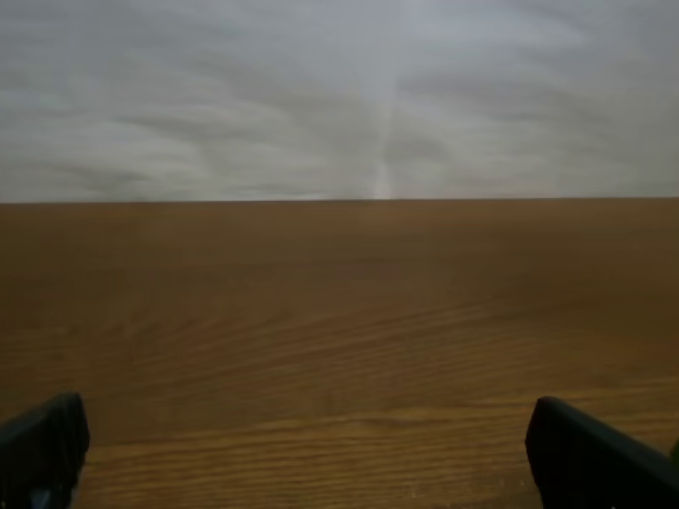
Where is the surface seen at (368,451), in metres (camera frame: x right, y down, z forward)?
(0.019, 0.130, 0.302)

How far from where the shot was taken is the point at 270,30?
1.804ft

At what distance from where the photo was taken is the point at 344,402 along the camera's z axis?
338 mm

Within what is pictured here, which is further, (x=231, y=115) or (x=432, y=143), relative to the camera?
(x=432, y=143)

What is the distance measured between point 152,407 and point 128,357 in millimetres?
59

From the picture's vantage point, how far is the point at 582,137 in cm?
74.9

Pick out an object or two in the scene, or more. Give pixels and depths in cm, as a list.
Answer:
- pale wall (142, 85): 54.1 cm

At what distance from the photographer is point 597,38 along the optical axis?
671 mm

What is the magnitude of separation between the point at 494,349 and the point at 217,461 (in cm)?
25.6

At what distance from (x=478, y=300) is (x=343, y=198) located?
0.917 feet

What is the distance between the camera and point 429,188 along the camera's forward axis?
0.722 m

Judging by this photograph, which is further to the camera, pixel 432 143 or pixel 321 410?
pixel 432 143

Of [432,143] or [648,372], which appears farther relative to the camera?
[432,143]

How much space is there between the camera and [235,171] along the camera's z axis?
0.627m

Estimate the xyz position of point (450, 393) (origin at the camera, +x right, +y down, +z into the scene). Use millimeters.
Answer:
(85, 107, 360)

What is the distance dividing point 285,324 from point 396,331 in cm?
10.2

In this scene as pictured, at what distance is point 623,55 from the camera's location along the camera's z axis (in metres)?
0.695

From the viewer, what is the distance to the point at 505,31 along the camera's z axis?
631 millimetres
